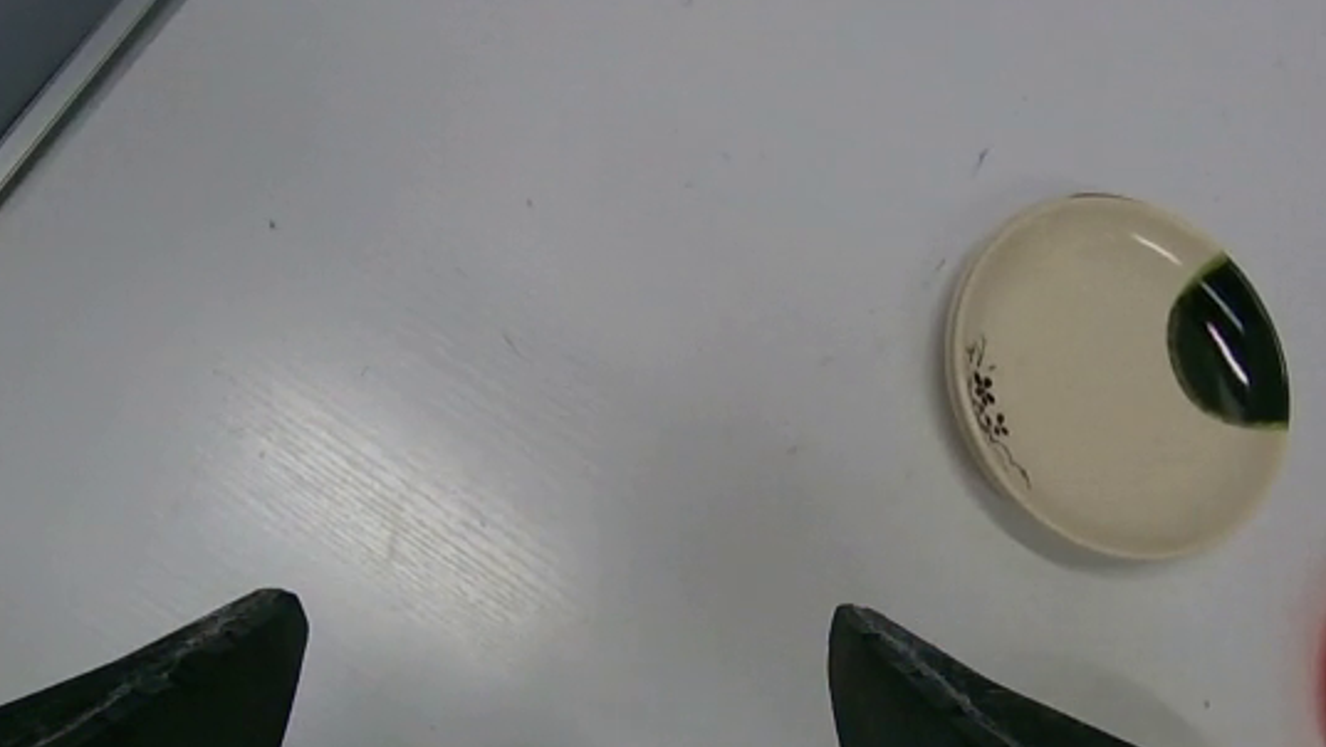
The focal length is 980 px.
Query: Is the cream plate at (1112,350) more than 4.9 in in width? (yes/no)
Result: yes
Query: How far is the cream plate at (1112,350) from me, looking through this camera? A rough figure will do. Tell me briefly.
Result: Maybe 16 in.
